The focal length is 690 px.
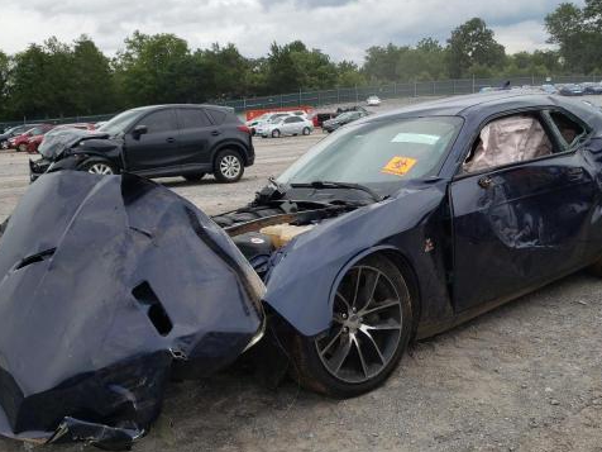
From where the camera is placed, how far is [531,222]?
14.2 ft

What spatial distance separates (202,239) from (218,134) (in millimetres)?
11109

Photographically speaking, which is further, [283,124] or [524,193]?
[283,124]

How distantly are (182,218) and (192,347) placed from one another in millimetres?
664

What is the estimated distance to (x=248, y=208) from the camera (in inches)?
180

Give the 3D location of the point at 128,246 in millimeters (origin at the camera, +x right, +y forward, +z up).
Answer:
(-761, 3053, -90)

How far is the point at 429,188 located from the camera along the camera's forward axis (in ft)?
13.0

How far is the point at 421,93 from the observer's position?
6536 centimetres

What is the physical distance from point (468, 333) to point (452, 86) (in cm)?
6492

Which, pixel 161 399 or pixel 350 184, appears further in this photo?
pixel 350 184

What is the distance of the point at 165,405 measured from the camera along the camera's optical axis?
3.56 meters

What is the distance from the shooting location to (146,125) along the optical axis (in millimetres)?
13235

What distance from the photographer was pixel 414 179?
4.08 metres

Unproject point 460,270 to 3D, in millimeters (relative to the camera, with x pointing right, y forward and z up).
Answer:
(913, 3902, -253)

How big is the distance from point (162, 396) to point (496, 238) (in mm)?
2213

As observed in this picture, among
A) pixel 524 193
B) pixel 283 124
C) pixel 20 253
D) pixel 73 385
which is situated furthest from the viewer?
pixel 283 124

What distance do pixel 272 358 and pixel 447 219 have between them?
1260 millimetres

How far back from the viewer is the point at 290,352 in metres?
3.30

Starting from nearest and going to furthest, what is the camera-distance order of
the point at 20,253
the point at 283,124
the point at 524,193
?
1. the point at 20,253
2. the point at 524,193
3. the point at 283,124

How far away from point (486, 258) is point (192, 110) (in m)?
10.8

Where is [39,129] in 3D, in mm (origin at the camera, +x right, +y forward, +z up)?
(-16579, 44219, 6101)

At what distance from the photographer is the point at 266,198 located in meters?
4.62

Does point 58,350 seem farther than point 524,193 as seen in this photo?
No
